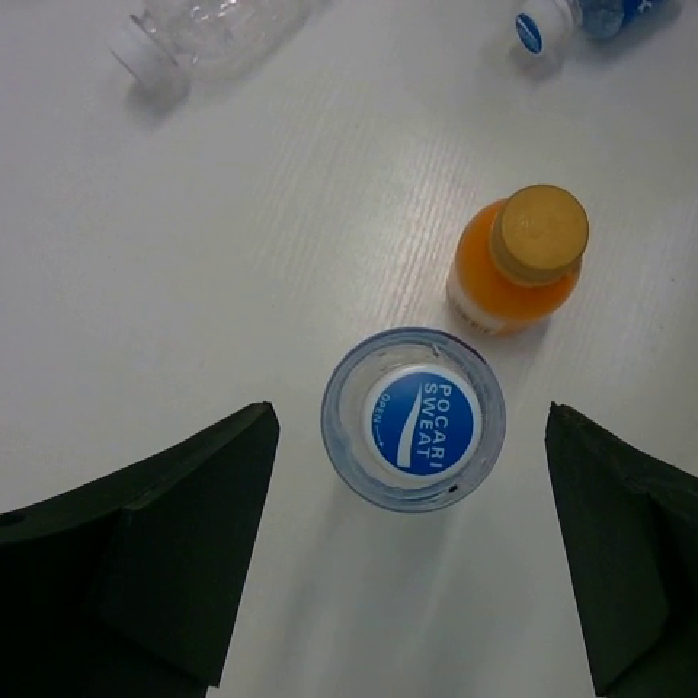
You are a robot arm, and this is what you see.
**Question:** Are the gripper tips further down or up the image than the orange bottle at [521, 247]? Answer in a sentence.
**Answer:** In the image, the gripper tips appear further down.

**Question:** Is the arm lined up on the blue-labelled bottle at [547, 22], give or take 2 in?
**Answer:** No.

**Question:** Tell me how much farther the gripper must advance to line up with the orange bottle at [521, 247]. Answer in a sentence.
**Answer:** Measured along the approach axis, the fingertips are short of the orange bottle at [521, 247] by 4.0 in.

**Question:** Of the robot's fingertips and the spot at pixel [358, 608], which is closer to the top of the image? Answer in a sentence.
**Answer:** The robot's fingertips are nearer the top of the image than the spot at pixel [358, 608].

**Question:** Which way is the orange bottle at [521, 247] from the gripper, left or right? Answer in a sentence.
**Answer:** With respect to the fingers, the orange bottle at [521, 247] is located on the right.

